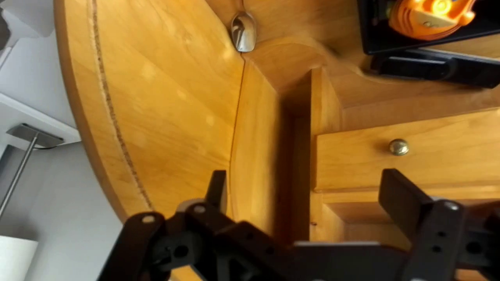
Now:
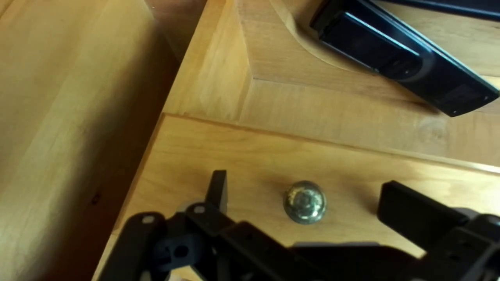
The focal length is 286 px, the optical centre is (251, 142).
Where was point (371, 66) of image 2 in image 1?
[418, 77]
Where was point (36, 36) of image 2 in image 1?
[246, 120]
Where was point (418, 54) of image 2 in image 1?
[443, 62]
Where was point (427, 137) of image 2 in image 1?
[479, 106]
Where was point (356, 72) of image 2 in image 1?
[410, 83]
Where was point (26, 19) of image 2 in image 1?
[243, 114]
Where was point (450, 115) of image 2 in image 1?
[490, 88]
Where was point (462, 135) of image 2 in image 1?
out of view
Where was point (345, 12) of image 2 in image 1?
[389, 57]
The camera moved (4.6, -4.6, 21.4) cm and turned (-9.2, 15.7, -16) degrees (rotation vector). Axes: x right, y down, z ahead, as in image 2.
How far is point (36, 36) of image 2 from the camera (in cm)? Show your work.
Match in image 1: (246, 120)
Lens distortion: small
With the camera's turn undone = (246, 120) rotated by (9.2, -15.7, 16) degrees = (178, 59)
Disparity in x = 178 − 36 = 142 px
Pixels from centre = 178 − 251 = -73 px
Depth = (focal length × move right − pixels from centre × move ahead) / disparity = (286 × 4.6 − (-73) × 21.4) / 142 = (1315.6 − (-1562.2)) / 142 = 2877.8 / 142 = 20.3 cm
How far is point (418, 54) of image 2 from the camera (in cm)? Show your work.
Match in image 1: (443, 62)
Lens distortion: small
With the camera's turn undone = (443, 62) rotated by (9.2, -15.7, 16) degrees = (369, 67)
Disparity in x = 369 − 418 = -49 px
Pixels from centre = 369 − 251 = 118 px
Depth = (focal length × move right − pixels from centre × move ahead) / disparity = (286 × 4.6 − 118 × 21.4) / (-49) = (1315.6 − 2525.2) / (-49) = -1209.6 / (-49) = 24.7 cm
